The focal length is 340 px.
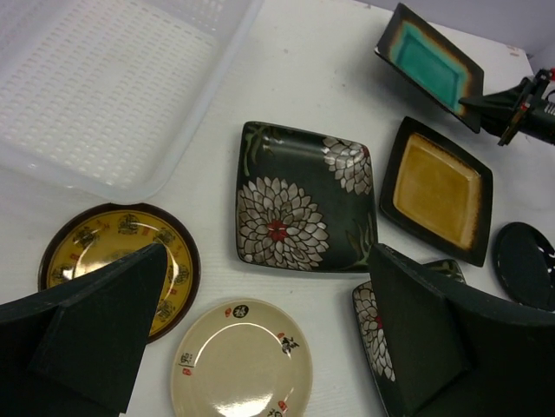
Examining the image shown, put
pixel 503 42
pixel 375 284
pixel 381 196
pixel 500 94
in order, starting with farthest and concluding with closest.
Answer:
pixel 503 42
pixel 500 94
pixel 381 196
pixel 375 284

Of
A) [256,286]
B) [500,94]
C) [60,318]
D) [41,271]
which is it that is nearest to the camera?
[60,318]

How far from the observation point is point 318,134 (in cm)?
46.8

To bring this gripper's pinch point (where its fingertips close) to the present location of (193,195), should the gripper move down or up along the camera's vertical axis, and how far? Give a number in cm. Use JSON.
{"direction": "up", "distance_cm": 3.8}

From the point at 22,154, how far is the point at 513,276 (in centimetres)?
68.8

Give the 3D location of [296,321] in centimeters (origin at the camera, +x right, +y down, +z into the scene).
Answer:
(1.9, 12.8, 40.0)

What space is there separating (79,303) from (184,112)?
38.5 centimetres

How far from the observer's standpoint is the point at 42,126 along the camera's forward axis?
0.366m

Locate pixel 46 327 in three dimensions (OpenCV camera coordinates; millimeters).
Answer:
(-52, 25, 74)

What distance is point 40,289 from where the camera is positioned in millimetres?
311

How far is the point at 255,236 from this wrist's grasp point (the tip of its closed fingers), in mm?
250

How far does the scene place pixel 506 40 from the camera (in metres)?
0.769

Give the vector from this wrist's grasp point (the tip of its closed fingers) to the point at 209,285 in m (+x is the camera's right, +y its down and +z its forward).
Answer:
(-0.073, 0.064, 0.229)

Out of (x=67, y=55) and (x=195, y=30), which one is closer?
(x=67, y=55)

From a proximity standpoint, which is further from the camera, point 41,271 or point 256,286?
point 256,286

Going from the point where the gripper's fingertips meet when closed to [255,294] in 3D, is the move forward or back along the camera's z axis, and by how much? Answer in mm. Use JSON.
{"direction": "forward", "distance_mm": 244}

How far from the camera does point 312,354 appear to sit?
1.299 ft

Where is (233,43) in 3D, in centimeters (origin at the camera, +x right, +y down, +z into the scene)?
(-6.7, -24.5, 48.7)

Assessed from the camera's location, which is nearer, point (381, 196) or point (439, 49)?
point (381, 196)

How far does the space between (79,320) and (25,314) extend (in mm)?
15

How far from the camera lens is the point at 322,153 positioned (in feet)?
1.545

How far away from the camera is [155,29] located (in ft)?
1.492

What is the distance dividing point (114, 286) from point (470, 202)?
574 mm

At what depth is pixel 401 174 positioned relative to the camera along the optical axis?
515 mm

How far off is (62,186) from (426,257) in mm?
477

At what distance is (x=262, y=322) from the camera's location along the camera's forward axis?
0.380m

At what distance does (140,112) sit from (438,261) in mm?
438
